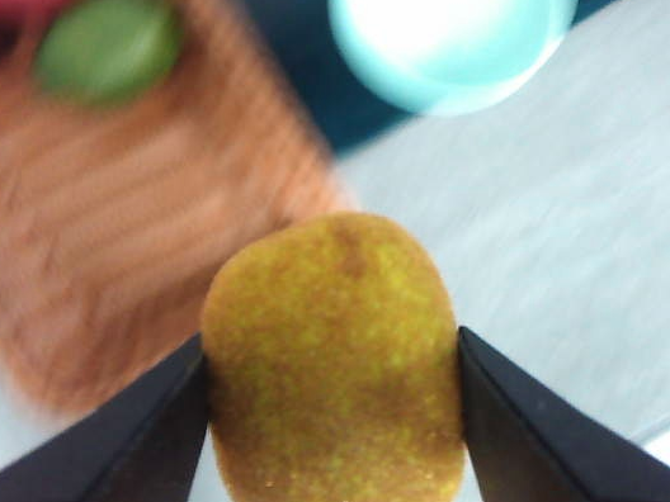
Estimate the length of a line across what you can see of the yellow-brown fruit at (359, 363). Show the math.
Actual size ≈ 4.8 cm
Opposite edges: (212, 373), (456, 357)
Apparent size = √((456 - 212)² + (373 - 357)²) = 245 px
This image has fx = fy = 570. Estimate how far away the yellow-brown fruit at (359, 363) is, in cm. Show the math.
Distance from the camera = focal length · actual size / apparent size = 570 · 4.8 / 245 = 11.2 cm
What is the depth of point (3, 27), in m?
0.310
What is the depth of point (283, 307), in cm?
11.0
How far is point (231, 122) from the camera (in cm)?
34.5
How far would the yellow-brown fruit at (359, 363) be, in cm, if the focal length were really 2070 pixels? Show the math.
Distance from the camera = focal length · actual size / apparent size = 2070 · 4.8 / 245 = 40.6 cm
